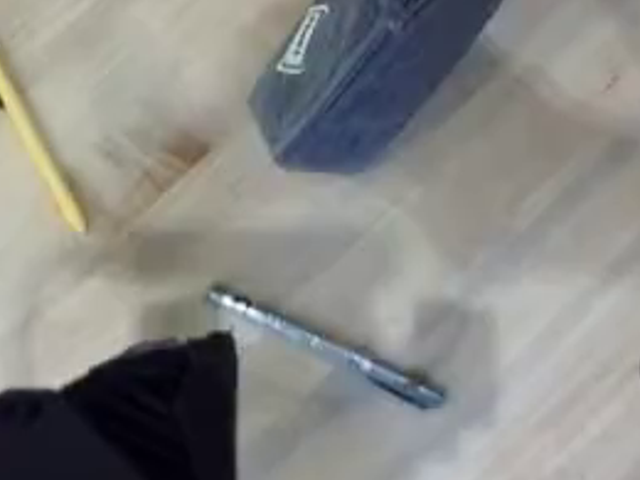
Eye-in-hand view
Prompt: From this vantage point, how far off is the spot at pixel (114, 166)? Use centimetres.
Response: 49.4 centimetres

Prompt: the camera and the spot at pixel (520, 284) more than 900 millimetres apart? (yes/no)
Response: no

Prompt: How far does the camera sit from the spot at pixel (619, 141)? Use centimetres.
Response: 52.8 centimetres

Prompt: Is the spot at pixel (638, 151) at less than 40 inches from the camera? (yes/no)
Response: yes

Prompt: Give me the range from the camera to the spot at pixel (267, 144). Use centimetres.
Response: 50.2 centimetres

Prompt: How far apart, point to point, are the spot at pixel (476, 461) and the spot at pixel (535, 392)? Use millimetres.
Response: 51 millimetres

